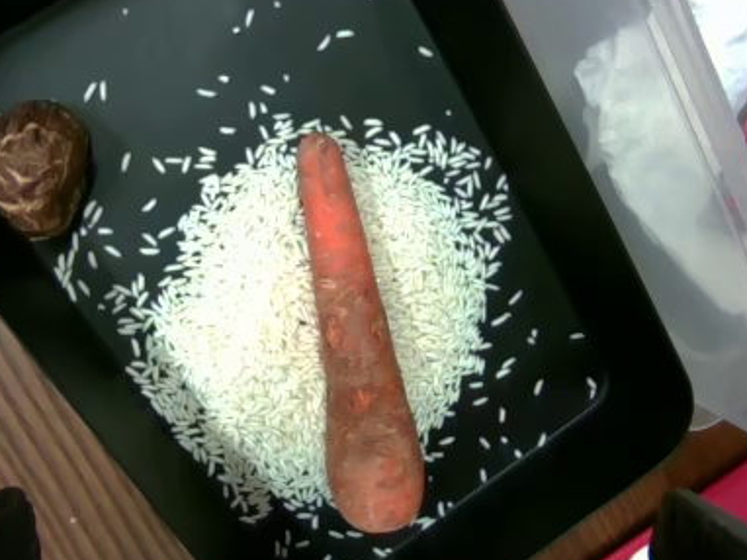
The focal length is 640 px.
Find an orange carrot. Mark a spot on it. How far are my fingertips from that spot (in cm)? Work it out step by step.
Where the fingertips would meet: at (342, 522), depth ≈ 9.5 cm
Orange carrot: at (376, 472), depth ≈ 22.4 cm
Ahead = object depth - fingertip depth = 22.4 - 9.5 = 12.9 cm
Right of the fingertips ≈ 1.1 cm
Down from the fingertips ≈ 2.8 cm
Distance = √(ahead² + right² + down²) = √(12.9² + 1.1² + 2.8²) = 13.2 cm
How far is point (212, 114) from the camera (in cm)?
22.9
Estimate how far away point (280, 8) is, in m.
0.228
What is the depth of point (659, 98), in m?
0.172
